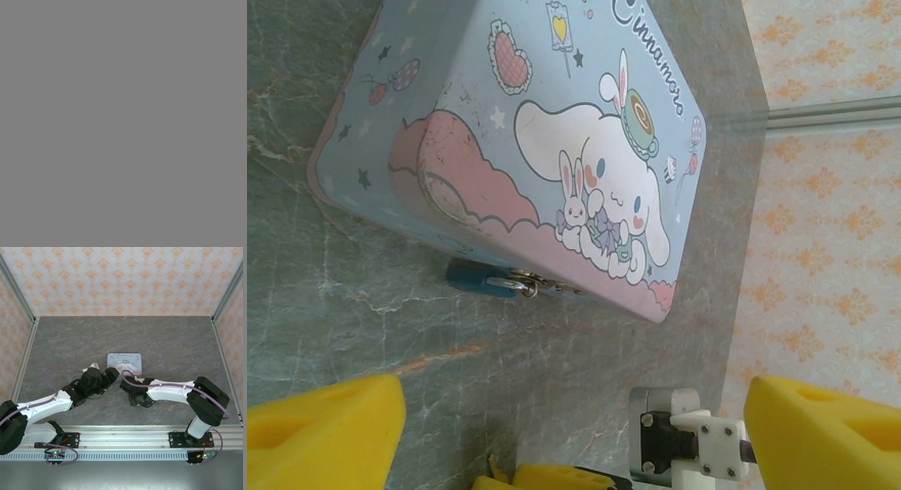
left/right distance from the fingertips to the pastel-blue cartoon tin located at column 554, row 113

left: 7 mm

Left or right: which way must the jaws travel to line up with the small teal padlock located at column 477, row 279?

left

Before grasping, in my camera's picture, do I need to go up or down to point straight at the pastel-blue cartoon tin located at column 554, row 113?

up

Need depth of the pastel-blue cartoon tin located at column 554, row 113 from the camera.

133 mm

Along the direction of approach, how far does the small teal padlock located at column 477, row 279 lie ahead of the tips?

87 mm

